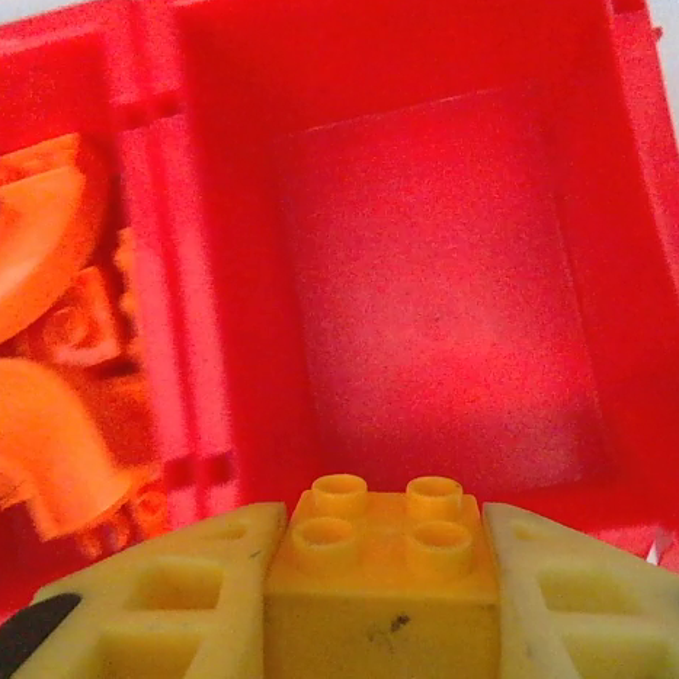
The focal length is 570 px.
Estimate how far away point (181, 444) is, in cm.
13.1
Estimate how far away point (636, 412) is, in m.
0.16
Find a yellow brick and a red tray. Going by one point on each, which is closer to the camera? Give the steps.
Yellow brick: at (381, 580), depth ≈ 6.8 cm
Red tray: at (407, 210), depth ≈ 20.6 cm
Comparison: 6.8 < 20.6
Answer: yellow brick
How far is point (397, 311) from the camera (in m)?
0.20
